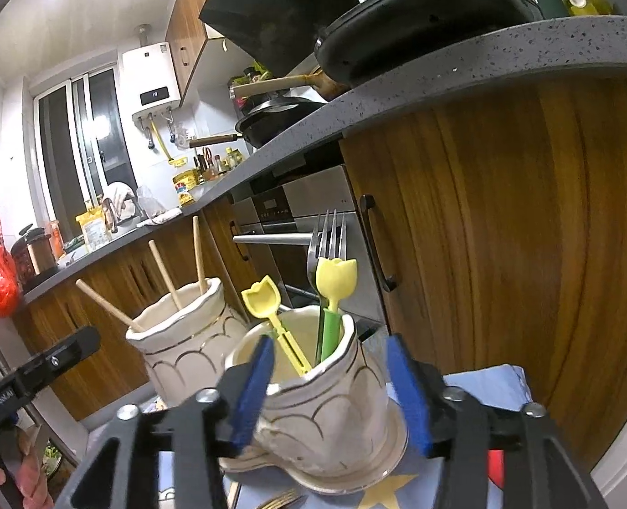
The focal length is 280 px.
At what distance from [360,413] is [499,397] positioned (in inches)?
5.49

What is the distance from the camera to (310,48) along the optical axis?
93.8 cm

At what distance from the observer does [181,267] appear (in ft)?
4.094

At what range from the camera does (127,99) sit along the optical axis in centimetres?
129.9

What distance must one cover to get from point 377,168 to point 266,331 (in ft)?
0.876

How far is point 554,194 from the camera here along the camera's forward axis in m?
0.180

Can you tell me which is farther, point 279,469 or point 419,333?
point 419,333

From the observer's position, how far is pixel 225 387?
0.082 meters

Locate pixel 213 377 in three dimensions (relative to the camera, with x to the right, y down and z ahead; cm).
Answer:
(-6.3, 7.5, 15.4)

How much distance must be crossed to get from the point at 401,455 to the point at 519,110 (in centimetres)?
29.8

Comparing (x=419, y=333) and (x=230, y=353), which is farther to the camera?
(x=419, y=333)

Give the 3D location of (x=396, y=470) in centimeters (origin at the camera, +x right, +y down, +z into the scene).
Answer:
(5.8, 15.3, 15.0)

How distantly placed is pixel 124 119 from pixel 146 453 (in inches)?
88.84

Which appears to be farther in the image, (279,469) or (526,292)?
(526,292)

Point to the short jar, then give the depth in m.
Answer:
(327, 412), 0.123 m

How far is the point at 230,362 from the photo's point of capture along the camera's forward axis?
0.498 feet

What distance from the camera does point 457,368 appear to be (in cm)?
36.8

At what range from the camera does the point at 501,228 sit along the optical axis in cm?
24.4
